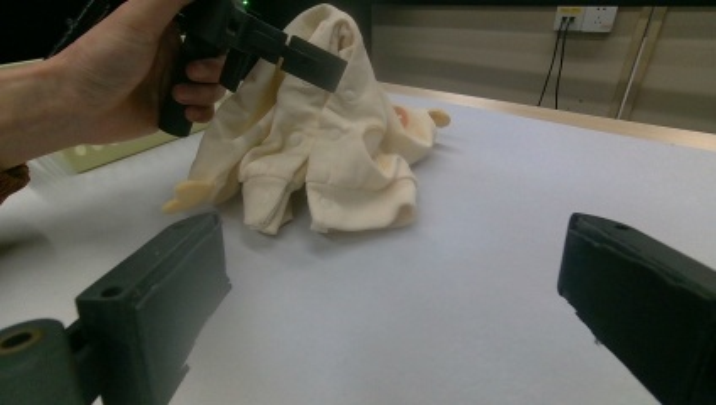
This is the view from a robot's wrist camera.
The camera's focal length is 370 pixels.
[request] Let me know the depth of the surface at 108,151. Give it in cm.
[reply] 36.8 cm
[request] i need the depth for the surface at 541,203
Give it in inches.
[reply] 10.6 in
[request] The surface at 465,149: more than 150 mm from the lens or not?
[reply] yes
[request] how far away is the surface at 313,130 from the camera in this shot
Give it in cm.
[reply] 26.3 cm
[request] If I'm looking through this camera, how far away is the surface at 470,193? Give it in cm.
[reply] 28.6 cm
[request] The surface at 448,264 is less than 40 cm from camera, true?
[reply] yes
